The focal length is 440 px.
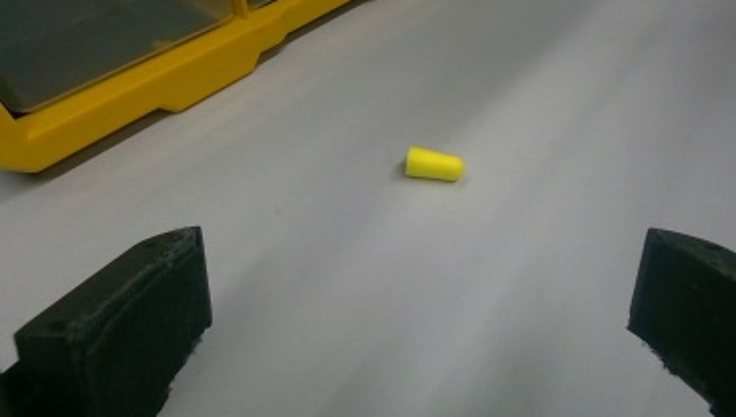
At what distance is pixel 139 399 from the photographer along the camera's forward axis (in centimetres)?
6.9

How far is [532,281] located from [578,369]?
0.034 m

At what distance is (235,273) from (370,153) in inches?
3.28

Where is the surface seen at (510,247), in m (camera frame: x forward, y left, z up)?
(0.170, -0.056, -0.016)

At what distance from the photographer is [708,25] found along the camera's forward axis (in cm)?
28.6

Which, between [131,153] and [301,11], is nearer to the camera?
[131,153]

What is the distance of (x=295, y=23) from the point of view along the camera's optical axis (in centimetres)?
26.2

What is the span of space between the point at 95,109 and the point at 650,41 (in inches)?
12.50

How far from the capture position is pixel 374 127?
0.219 m

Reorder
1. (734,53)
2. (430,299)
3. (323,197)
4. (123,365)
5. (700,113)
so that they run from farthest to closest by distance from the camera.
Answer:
(734,53) → (700,113) → (323,197) → (430,299) → (123,365)

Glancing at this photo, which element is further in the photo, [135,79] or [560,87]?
[560,87]

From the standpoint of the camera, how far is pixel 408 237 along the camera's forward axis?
174mm

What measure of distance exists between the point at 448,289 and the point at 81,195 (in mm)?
160

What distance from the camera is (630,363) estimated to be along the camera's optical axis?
0.139 meters

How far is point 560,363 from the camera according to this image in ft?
0.458

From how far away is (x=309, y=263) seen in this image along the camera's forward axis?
166 mm

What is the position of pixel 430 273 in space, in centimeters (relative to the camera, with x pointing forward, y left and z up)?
(16.3, -2.3, -2.5)

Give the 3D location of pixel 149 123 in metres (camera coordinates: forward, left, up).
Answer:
(0.223, 0.110, 0.043)

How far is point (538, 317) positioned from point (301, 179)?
0.113m

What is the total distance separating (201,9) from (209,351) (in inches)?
6.73

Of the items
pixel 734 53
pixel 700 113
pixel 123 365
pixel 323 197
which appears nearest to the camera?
pixel 123 365

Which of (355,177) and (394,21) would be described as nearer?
(355,177)

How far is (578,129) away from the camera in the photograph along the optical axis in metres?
0.217
